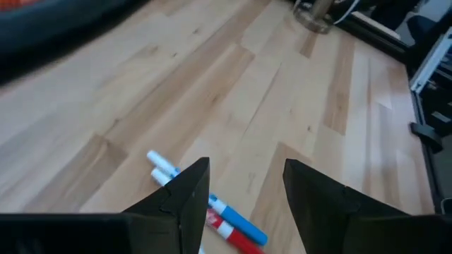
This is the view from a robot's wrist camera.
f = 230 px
<question>Distance between end-effector fingertips and the red marker located at 242,242? Reply in plain English.</question>
<answer>Looks like 119mm.</answer>
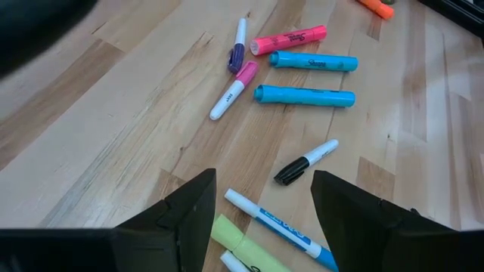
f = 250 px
<question>Distance between end-effector fingertips and the blue-and-white pen located at 276,225? Reply in plain English.</question>
<answer>Looks like 103mm.</answer>
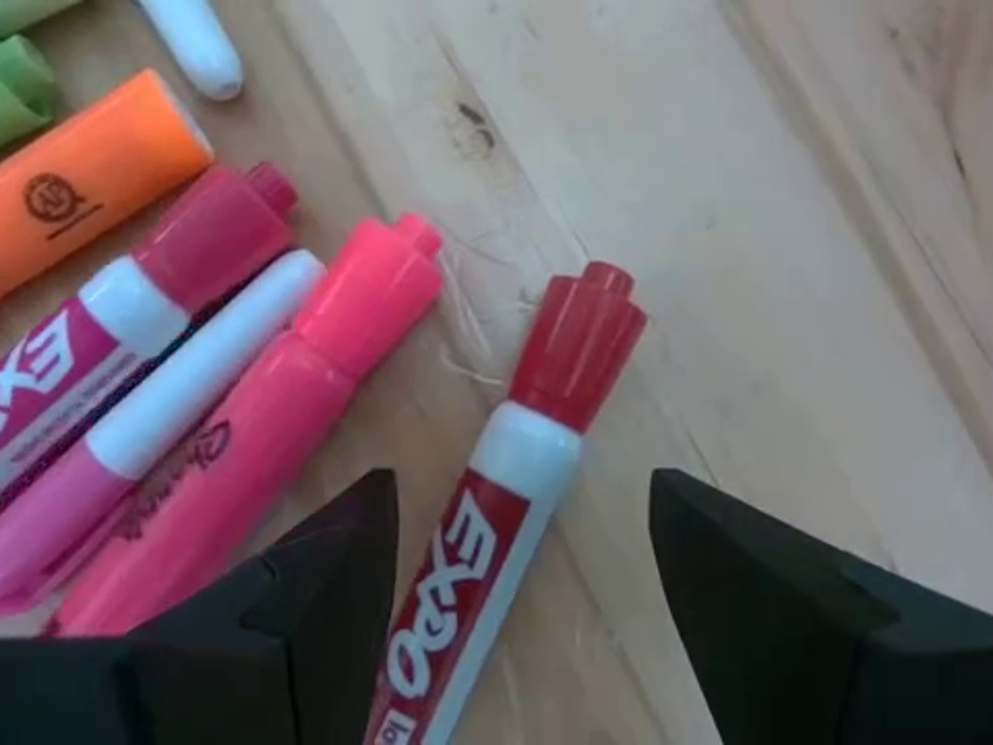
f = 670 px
<question>Distance between end-effector fingertips and the red marker located at 507,508? Reply in plain English.</question>
<answer>Looks like 5mm.</answer>
